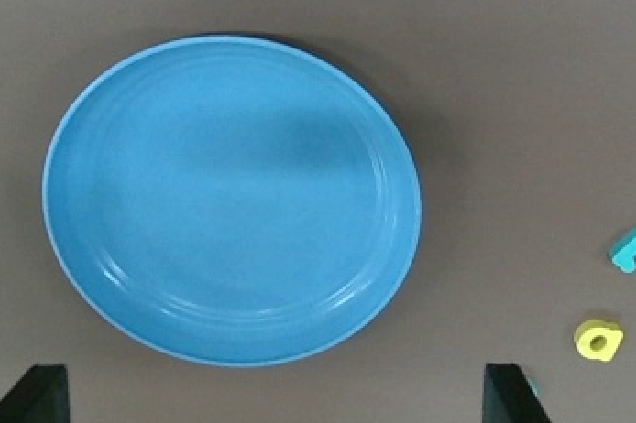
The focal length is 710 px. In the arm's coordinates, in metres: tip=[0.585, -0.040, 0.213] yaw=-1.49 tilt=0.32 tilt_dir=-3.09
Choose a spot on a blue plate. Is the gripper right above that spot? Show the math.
Blue plate: pixel (233, 206)
Going straight down, the gripper lands at: (304, 67)
Offset right in the image: about -0.042 m
Offset up in the image: about -0.082 m
Image right, in the arm's axes = (cos(yaw), sin(yaw)) = (cos(-1.49), sin(-1.49)) = (0.081, -0.997)
Image up, in the arm's axes = (-sin(yaw), cos(yaw)) = (0.997, 0.081)
Move = offset right * image right + offset up * image up = -0.042 * (0.081, -0.997) + (-0.082) * (0.997, 0.081) = (-0.085, 0.035) m
Target = tip + move = (0.585, -0.040) + (-0.085, 0.035) = (0.500, -0.005) m
Length of the move = sqrt((-0.085)^2 + 0.035^2) = 0.092 m
Lined up (within 0.02 m)? 0.092 >= 0.02, so no
